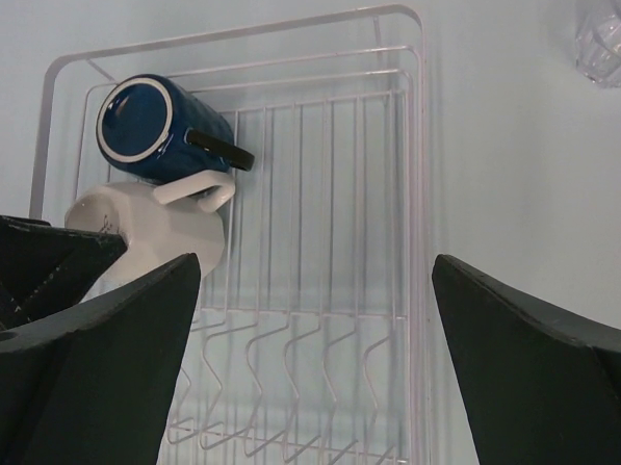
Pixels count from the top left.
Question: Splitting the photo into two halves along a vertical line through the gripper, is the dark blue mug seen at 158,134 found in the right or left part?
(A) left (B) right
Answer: A

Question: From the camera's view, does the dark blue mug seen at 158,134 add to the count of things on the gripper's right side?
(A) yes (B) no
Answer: B

